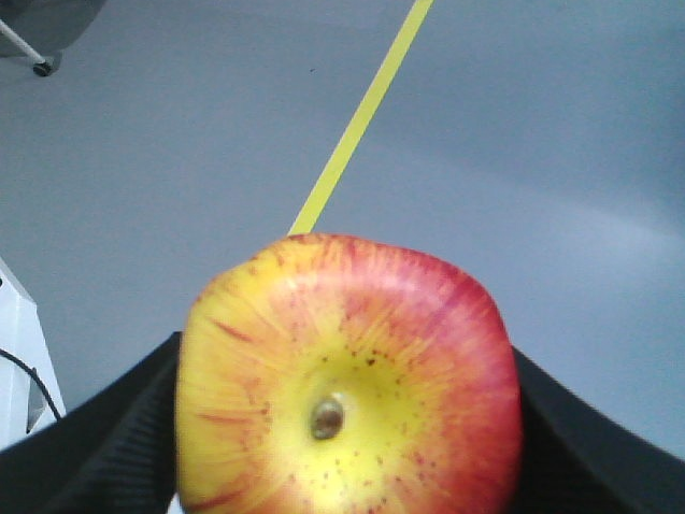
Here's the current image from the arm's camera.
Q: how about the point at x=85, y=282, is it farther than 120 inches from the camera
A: no
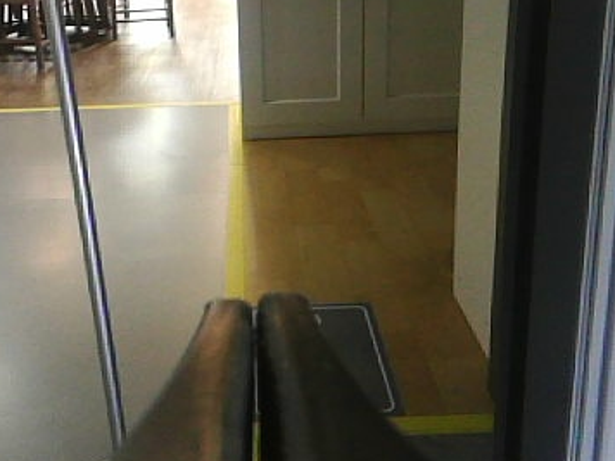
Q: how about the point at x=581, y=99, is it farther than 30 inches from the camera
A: no
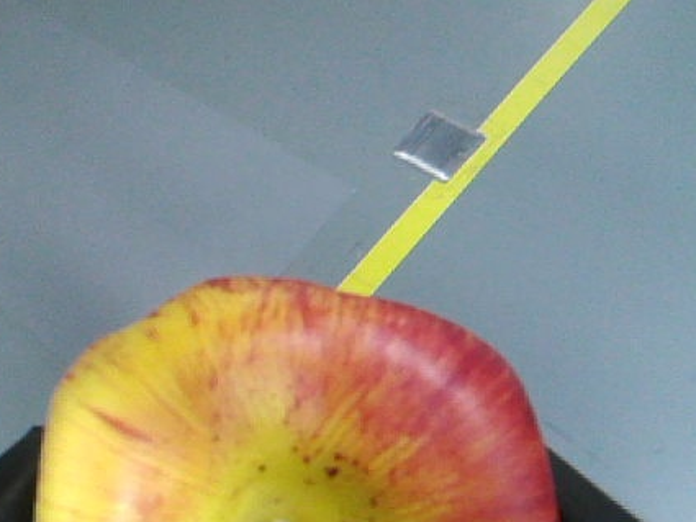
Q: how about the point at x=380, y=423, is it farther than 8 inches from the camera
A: no
